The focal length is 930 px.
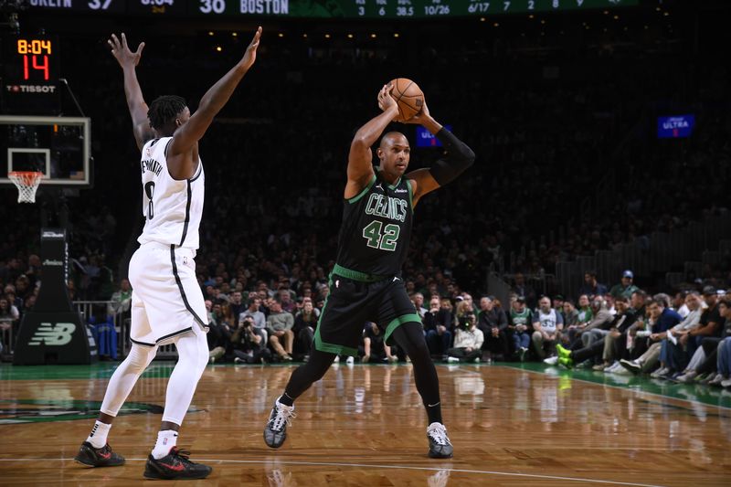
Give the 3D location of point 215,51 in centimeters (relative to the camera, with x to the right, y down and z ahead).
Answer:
(-500, -638, 3106)

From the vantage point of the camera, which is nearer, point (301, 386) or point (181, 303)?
point (181, 303)

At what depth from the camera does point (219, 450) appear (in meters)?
6.13

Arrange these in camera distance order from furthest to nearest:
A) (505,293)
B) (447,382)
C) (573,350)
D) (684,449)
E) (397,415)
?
(505,293)
(573,350)
(447,382)
(397,415)
(684,449)

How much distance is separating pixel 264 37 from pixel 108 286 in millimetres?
13470

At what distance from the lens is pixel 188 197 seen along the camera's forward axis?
5.47 m

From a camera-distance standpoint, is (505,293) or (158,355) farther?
(505,293)

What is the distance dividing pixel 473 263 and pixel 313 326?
696cm

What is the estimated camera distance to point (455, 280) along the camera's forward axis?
2303cm

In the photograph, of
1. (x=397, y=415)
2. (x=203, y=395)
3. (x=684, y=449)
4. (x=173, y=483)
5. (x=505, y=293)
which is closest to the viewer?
(x=173, y=483)

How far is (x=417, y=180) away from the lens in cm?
652

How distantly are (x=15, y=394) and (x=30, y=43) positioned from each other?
6.37m

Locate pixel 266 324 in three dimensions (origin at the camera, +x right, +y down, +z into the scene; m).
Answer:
(-1.89, 1.55, 17.81)

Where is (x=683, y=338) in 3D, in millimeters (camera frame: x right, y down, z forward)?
(4491, 1344, 13219)

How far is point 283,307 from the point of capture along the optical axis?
18594 millimetres

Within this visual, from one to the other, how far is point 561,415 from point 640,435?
1451mm

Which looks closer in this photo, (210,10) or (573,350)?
(573,350)

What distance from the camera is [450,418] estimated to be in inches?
320

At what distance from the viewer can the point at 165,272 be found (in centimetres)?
536

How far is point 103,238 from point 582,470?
21346 millimetres

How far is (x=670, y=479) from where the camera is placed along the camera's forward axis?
5195mm

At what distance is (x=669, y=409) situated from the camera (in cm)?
917

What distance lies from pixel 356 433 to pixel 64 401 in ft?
12.9
